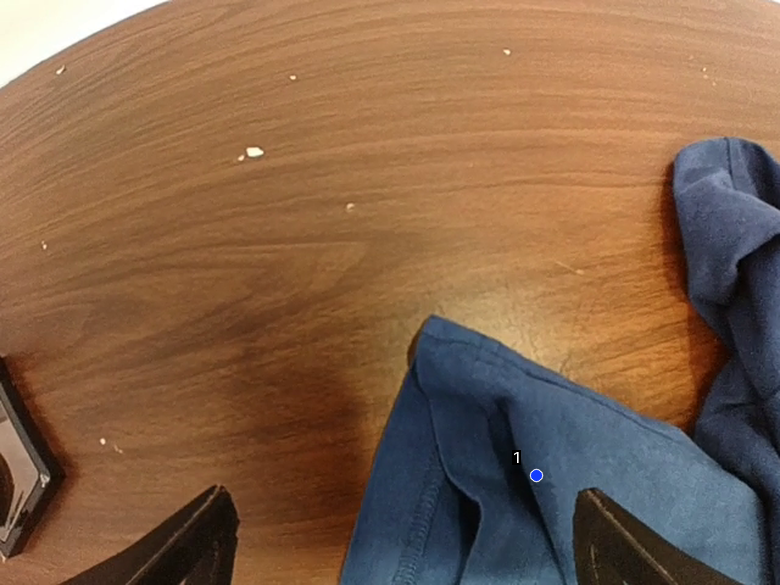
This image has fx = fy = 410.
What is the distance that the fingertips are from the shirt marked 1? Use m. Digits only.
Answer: 0.044
